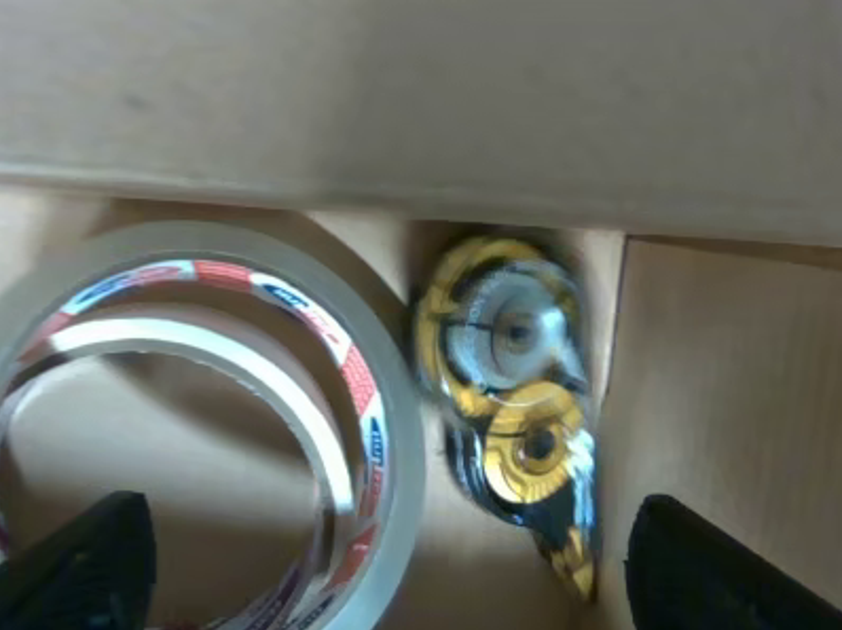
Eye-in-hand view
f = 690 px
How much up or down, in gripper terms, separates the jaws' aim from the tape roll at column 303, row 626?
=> Around 2.0 inches down, I think.
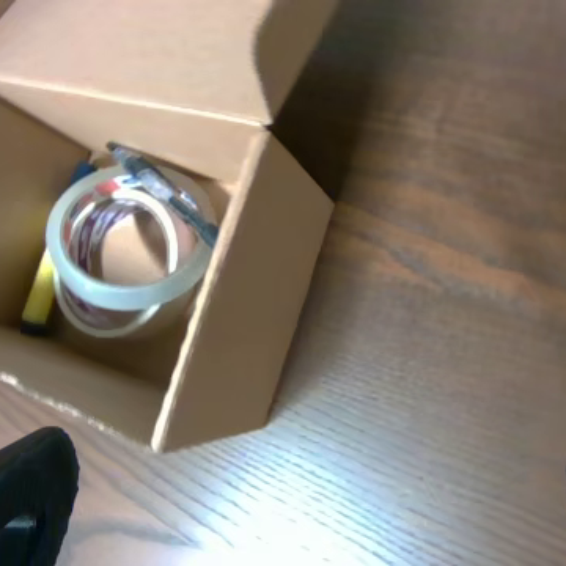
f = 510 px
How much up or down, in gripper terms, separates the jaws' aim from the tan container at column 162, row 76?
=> Around 2.4 inches up, I think.
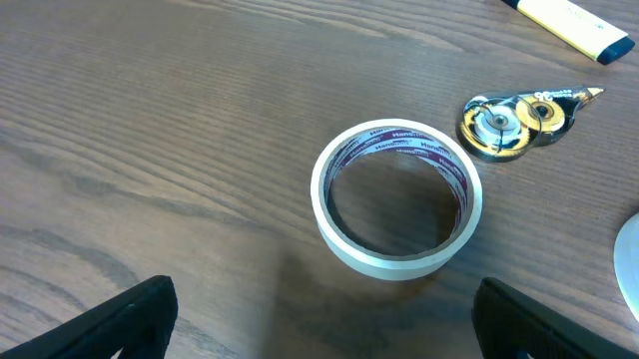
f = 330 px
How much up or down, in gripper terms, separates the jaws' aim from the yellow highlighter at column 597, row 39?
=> Around 2.4 inches up, I think.
